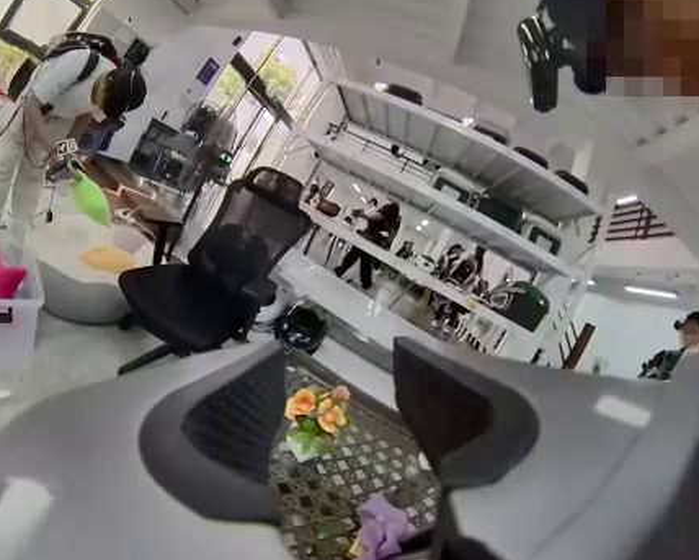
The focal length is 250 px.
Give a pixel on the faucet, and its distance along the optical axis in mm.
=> I can't find the faucet in this picture.
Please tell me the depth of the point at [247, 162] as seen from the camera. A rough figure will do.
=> 5481 mm.
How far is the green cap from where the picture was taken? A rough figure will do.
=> No green cap in view, so I can't say.
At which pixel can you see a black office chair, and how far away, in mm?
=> [208, 283], 1181 mm
